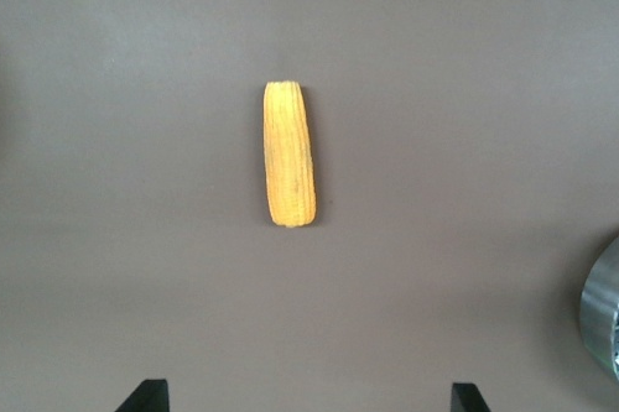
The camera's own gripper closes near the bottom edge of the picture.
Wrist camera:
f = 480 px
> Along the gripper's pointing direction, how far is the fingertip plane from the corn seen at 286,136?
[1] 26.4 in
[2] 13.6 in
[2]
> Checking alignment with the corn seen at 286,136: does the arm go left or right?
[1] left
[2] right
[1]
